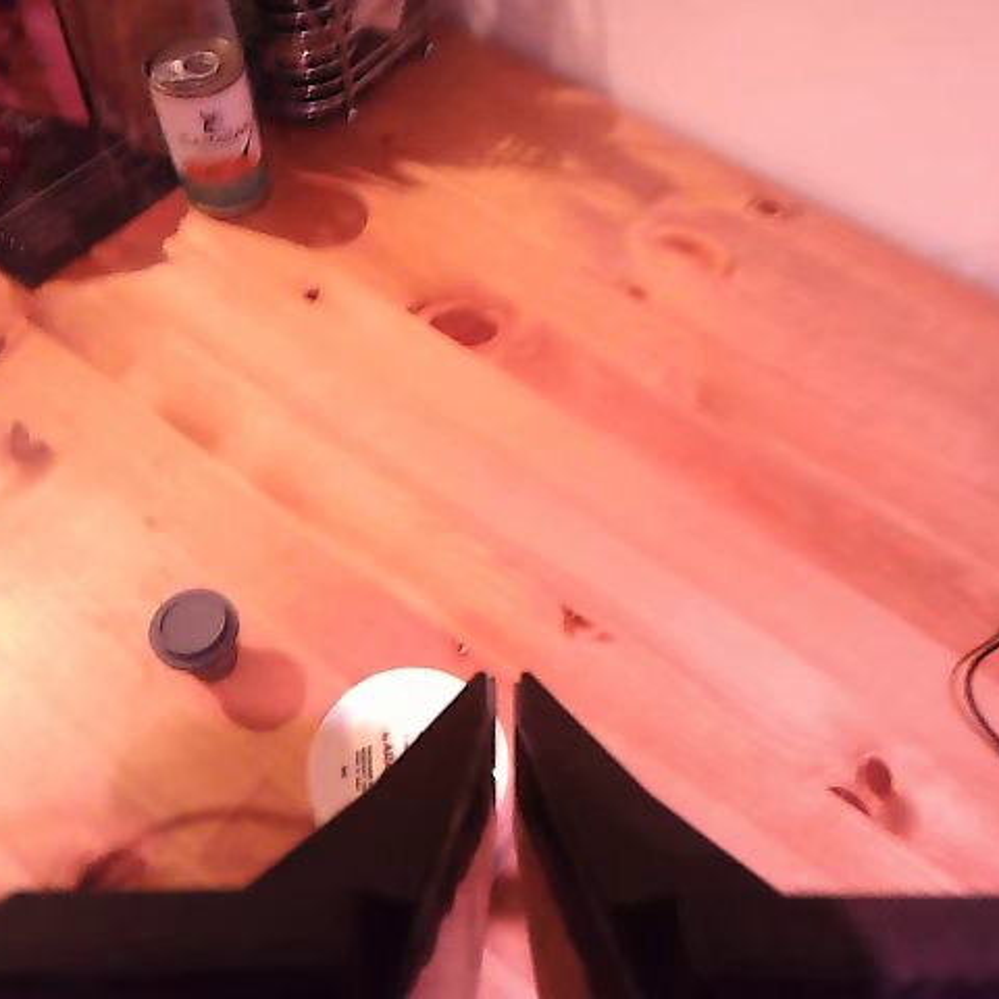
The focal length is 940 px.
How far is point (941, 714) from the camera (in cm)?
42.5
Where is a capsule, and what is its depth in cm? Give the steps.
Pixel: (196, 627)
Opposite edges: (148, 635), (238, 635)
Span in pixels = 238 − 148 = 90 px
Physical span ≈ 3.6 cm
Depth = focal length × physical span ÷ span in pixels = 940 × 3.6 ÷ 90 = 37.6 cm
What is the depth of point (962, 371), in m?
0.52
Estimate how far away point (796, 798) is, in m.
0.41
